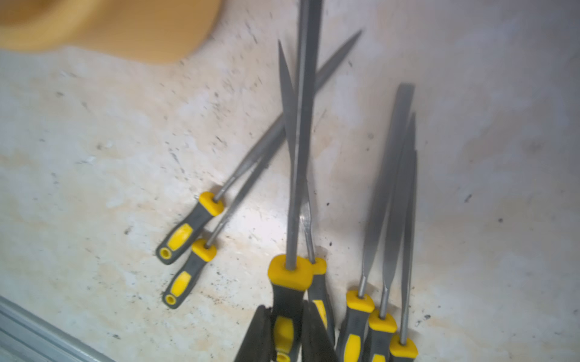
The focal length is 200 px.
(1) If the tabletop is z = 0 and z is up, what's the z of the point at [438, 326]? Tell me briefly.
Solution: Measured up from the tabletop, the point at [438, 326] is at 0.0 cm.
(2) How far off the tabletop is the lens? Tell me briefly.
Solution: The lens's height over the tabletop is 11.6 cm.
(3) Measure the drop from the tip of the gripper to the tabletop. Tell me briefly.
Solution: The fingertips are 4.2 cm off the tabletop.
